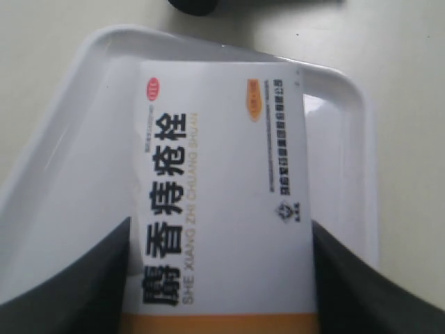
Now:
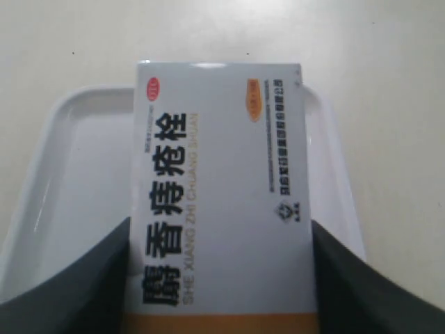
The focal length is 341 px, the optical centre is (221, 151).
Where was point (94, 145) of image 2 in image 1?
[125, 87]
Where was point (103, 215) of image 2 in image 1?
[124, 158]
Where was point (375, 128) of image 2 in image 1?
[409, 136]
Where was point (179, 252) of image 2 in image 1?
moved
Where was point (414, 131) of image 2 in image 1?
out of view
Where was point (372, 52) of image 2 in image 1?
[420, 61]
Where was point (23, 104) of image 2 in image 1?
[58, 28]
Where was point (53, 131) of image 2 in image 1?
[87, 62]
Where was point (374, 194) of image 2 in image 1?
[396, 199]
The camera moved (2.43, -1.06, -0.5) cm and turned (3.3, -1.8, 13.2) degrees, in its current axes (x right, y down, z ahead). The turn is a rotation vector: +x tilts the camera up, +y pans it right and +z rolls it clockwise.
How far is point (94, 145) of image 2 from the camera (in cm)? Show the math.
In image 1: (125, 87)
Lens distortion: small
Without the rotation = (125, 87) rotated by (-3.3, 1.8, -13.2) degrees = (127, 129)
Parallax in x = 127 − 94 = 33 px
Pixels from centre = 127 − 221 = -94 px
Depth = (focal length × move right − pixels from centre × move ahead) ÷ parallax = (341 × 2.43 − (-94) × (-0.5)) ÷ 33 = (828.63 − 47) ÷ 33 = 781.63 ÷ 33 = 23.7 cm
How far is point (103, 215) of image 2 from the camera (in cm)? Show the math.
In image 1: (124, 158)
Lens distortion: small
Without the rotation = (124, 158) rotated by (-3.3, 1.8, -13.2) degrees = (141, 198)
Parallax in x = 141 − 103 = 38 px
Pixels from centre = 141 − 221 = -80 px
Depth = (focal length × move right − pixels from centre × move ahead) ÷ parallax = (341 × 2.43 − (-80) × (-0.5)) ÷ 38 = (828.63 − 40) ÷ 38 = 788.63 ÷ 38 = 20.8 cm
